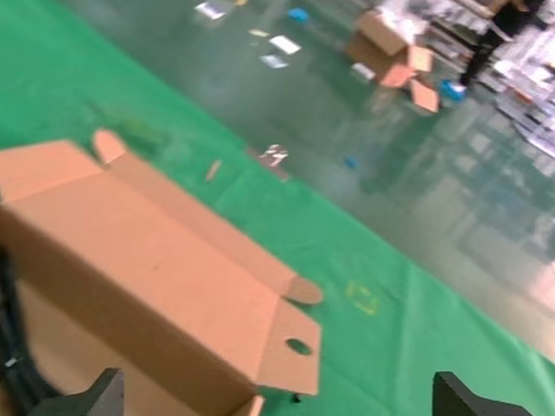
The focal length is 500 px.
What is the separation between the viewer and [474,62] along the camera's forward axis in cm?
502.2

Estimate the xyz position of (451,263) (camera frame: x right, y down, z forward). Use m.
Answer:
(0.889, 0.279, 2.635)

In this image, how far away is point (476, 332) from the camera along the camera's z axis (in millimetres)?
690

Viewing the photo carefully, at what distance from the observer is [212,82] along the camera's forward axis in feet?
8.483

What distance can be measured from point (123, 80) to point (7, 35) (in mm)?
154

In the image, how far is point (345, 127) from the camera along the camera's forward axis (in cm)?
313.9

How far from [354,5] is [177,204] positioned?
5534 mm

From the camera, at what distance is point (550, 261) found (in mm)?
3427

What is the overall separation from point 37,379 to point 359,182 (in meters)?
2.449

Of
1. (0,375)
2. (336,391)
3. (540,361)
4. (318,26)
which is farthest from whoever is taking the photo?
(318,26)

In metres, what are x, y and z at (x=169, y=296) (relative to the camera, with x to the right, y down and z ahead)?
(-0.084, 0.069, 0.392)

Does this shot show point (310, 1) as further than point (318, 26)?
Yes

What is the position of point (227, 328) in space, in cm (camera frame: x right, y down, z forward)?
(-4.0, 9.6, 40.7)

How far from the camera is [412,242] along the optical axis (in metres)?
2.542

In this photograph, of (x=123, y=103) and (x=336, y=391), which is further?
(x=123, y=103)

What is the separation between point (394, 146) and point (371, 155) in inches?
15.67

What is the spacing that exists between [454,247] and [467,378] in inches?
90.53

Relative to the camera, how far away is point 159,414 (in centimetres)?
36.5

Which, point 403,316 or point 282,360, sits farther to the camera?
point 403,316

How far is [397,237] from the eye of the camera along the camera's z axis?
250.6cm

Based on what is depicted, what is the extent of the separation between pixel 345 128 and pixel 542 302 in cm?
148.6

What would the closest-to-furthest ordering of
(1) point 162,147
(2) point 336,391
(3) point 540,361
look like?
(2) point 336,391 → (1) point 162,147 → (3) point 540,361

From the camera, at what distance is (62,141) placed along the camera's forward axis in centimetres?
48.7
